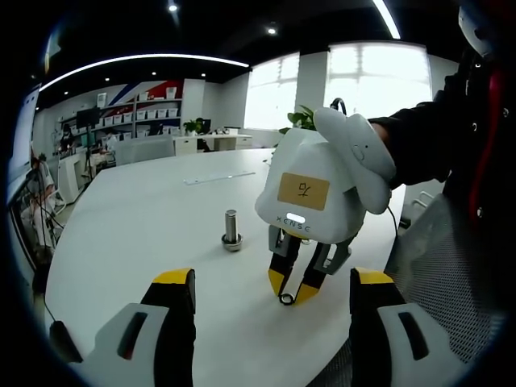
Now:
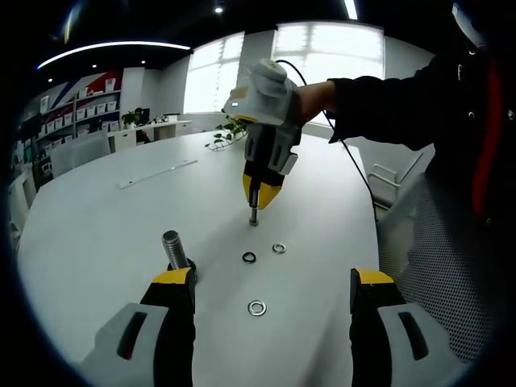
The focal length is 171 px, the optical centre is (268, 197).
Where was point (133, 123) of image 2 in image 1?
[194, 131]
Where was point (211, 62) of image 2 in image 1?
[270, 81]
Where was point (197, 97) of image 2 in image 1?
[257, 113]
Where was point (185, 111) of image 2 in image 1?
[246, 126]
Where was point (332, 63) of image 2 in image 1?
[383, 85]
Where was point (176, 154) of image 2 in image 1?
[235, 165]
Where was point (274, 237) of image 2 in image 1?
hidden
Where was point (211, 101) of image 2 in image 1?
[271, 119]
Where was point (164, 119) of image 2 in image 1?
[225, 131]
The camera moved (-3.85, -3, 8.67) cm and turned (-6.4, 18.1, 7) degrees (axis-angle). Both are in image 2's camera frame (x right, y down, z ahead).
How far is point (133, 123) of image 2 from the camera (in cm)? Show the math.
Same point in image 1: (194, 131)
Lens distortion: too large to triangulate
Depth by eye ~ 222.0 cm
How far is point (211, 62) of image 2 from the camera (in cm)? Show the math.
Same point in image 1: (270, 81)
Lens distortion: too large to triangulate
Depth by eye ~ 277.1 cm
